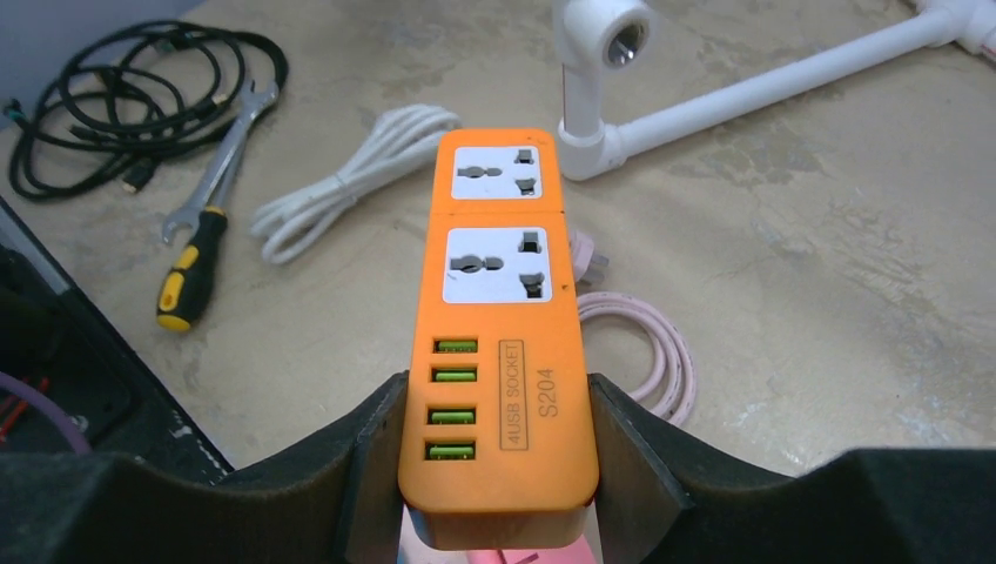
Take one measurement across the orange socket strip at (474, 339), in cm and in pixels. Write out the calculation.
True size ≈ 4.7 cm
Endpoints: (415, 339), (580, 339)
Apparent size = 580 - 415 = 165 px
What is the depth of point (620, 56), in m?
0.269
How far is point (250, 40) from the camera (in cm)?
50.2
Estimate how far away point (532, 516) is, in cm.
11.8
